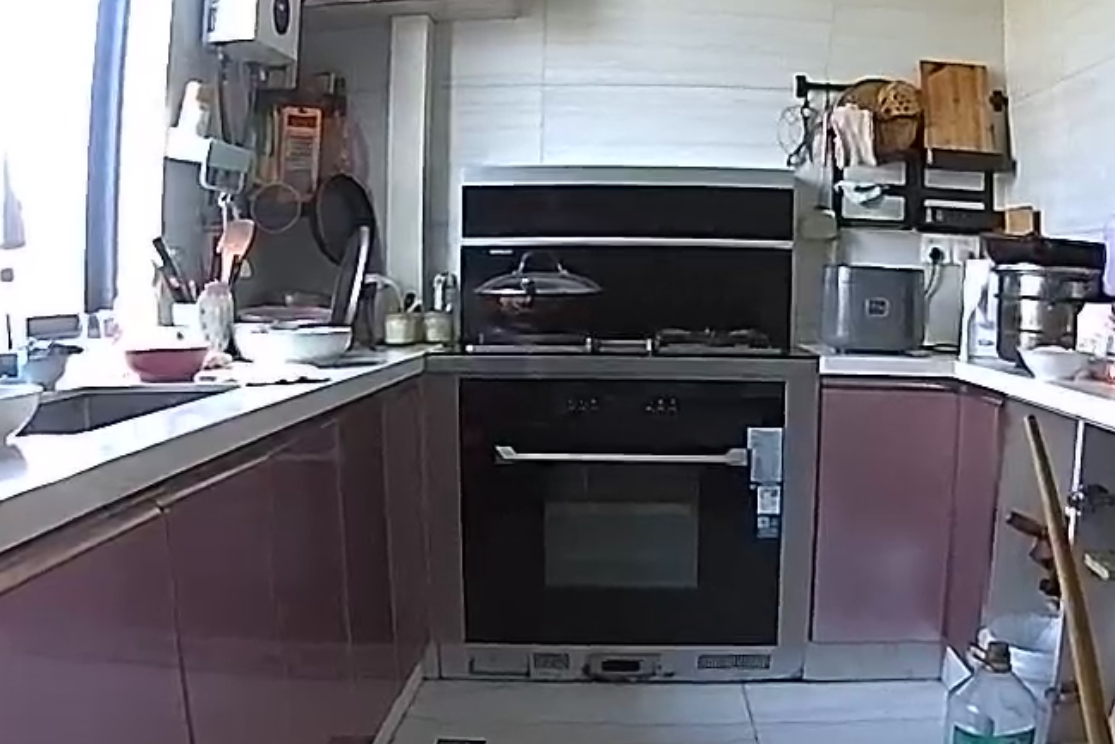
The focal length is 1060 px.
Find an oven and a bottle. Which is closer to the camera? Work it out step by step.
Oven: pixel (626, 521), depth ≈ 240.7 cm
Bottle: pixel (988, 707), depth ≈ 179.5 cm
Compare the depths: 179.5 < 240.7
Closer to the camera: bottle
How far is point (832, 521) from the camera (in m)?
2.427
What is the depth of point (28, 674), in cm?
68.5
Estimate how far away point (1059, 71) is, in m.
2.373
